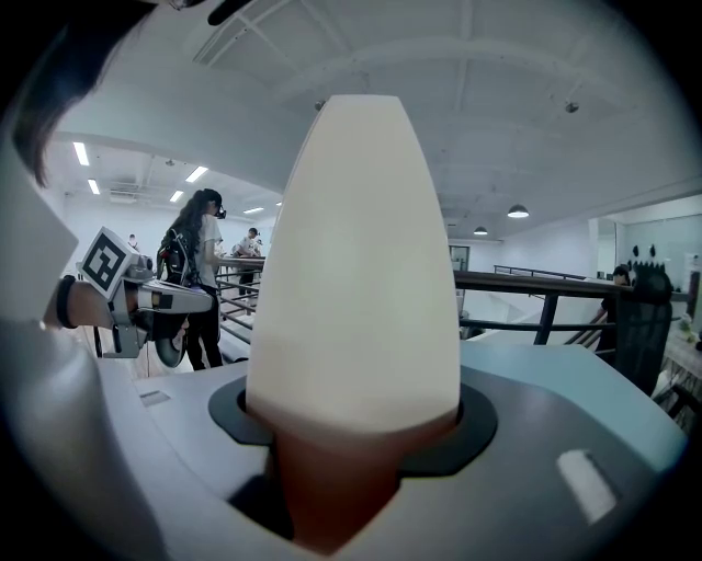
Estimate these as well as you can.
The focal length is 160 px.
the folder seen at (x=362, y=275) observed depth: 2.4 in.
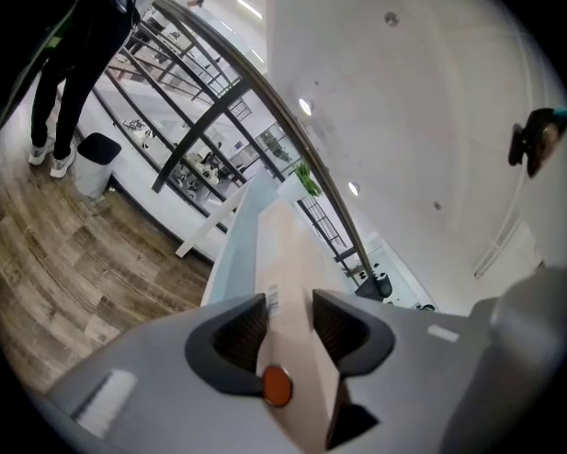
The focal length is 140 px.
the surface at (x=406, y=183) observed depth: 109.8 in.
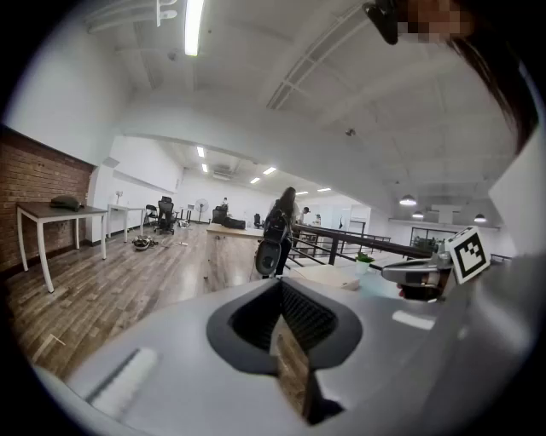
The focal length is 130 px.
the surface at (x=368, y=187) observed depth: 151.5 in.
